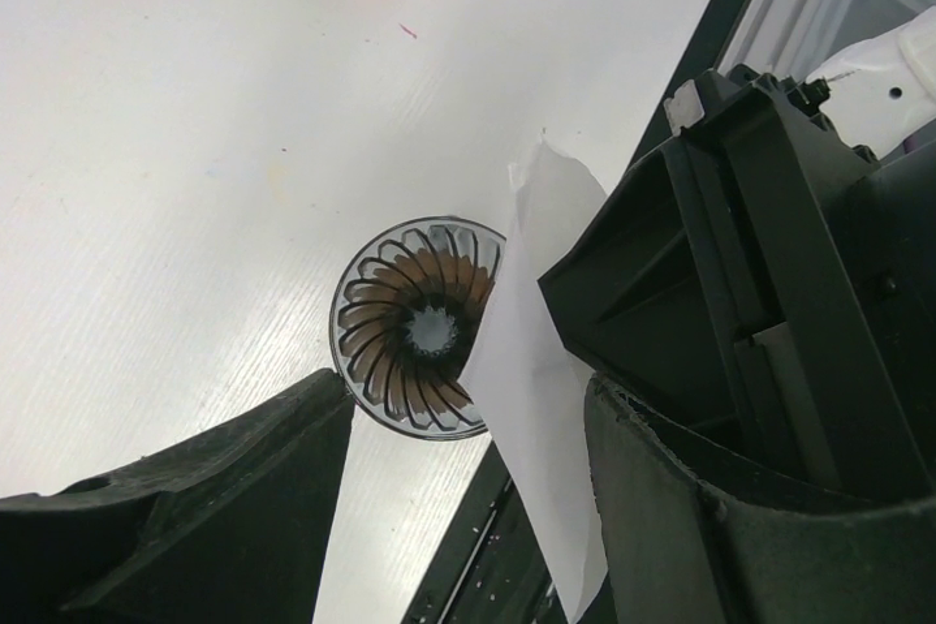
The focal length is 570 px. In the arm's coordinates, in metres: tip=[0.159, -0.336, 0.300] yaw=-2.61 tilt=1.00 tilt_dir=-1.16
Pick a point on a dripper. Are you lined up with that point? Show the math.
Dripper: at (418, 325)
Where the gripper would land if lowered straight down: (422, 377)
Offset right in the picture ≈ -0.001 m
Offset up in the picture ≈ 0.031 m
Picture right, in the arm's axes = (cos(yaw), sin(yaw)) = (cos(-2.61), sin(-2.61)) = (-0.862, -0.507)
Picture up, in the arm's axes = (-sin(yaw), cos(yaw)) = (0.507, -0.862)
Move = offset right × picture right + offset up × picture up = -0.001 × (-0.862, -0.507) + 0.031 × (0.507, -0.862) = (0.017, -0.026) m
Target = tip + move = (0.159, -0.336) + (0.017, -0.026) = (0.176, -0.362) m
Distance to move = √(0.017² + (-0.026)²) = 0.031 m
Lined up (within 0.02 m)? 0.031 ≥ 0.02, so no
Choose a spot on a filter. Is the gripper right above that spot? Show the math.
Filter: at (529, 377)
Where the gripper would land if lowered straight down: (422, 377)
Offset right in the picture ≈ 0.021 m
Offset up in the picture ≈ 0.000 m
Picture right, in the arm's axes = (cos(yaw), sin(yaw)) = (cos(-2.61), sin(-2.61)) = (-0.862, -0.507)
Picture up, in the arm's axes = (-sin(yaw), cos(yaw)) = (0.507, -0.862)
Move = offset right × picture right + offset up × picture up = 0.021 × (-0.862, -0.507) + 0.000 × (0.507, -0.862) = (-0.018, -0.011) m
Target = tip + move = (0.159, -0.336) + (-0.018, -0.011) = (0.141, -0.347) m
Distance to move = √((-0.018)² + (-0.011)²) = 0.021 m
Lined up (within 0.02 m)? 0.021 ≥ 0.02, so no
